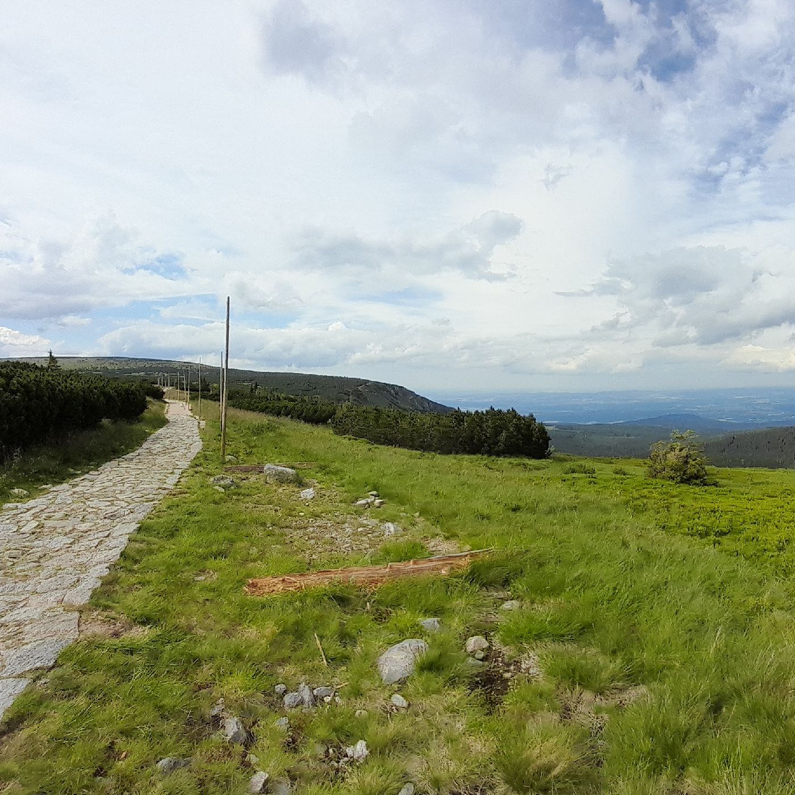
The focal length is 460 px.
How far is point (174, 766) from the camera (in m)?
3.281
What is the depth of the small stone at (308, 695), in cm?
413.7
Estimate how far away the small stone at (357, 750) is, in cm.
354.3
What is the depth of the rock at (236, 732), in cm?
366.0
